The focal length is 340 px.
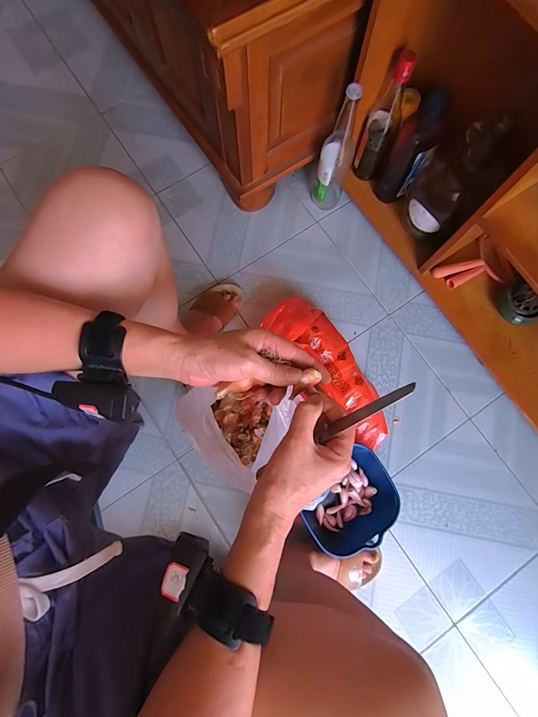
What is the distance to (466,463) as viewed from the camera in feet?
2.456

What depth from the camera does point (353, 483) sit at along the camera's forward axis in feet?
2.331

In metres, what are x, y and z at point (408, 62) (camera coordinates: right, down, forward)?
(0.238, -0.504, 0.572)

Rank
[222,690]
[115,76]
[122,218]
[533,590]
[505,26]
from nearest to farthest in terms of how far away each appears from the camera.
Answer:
[222,690]
[122,218]
[505,26]
[533,590]
[115,76]

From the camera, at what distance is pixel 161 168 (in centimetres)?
88.4

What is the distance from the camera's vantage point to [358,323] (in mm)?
809

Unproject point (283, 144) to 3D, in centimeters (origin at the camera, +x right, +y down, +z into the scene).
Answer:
(3.1, -45.3, 71.1)

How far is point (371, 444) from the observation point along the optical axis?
70.4cm

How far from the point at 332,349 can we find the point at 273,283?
22.9 cm

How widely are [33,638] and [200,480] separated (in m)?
0.470

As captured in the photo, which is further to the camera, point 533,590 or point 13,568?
point 533,590

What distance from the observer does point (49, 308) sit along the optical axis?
0.291 m

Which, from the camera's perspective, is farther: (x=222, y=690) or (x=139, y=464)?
(x=139, y=464)

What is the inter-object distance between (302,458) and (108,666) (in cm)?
23.9

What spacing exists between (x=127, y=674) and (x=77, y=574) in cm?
9.1

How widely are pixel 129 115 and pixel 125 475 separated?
0.954m

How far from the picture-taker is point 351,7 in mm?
521

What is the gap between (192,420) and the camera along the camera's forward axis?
519 millimetres

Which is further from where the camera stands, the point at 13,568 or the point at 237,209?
the point at 237,209

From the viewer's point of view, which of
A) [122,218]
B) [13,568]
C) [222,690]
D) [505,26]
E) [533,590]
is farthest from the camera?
[533,590]

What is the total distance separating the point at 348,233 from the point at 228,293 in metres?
0.344

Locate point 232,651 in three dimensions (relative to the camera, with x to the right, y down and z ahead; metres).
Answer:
(-0.026, 0.211, 0.242)

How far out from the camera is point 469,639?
26.92 inches
